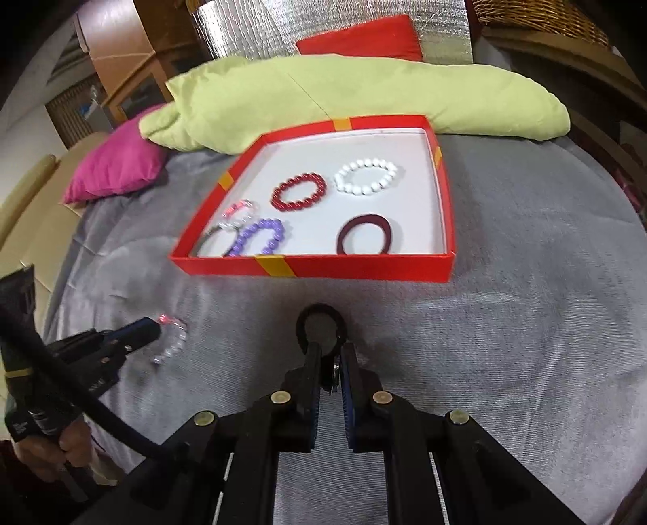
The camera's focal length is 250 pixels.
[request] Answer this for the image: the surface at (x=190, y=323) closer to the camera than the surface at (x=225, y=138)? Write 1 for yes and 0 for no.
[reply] 1
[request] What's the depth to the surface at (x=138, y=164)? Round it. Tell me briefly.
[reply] It's roughly 42cm from the lens.
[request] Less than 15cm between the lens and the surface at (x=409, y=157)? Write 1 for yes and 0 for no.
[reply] 0
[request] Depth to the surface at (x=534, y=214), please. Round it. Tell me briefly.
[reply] The camera is 18cm from the surface at (x=534, y=214).
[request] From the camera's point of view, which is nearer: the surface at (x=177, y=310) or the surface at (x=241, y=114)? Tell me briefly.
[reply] Going with the surface at (x=177, y=310).
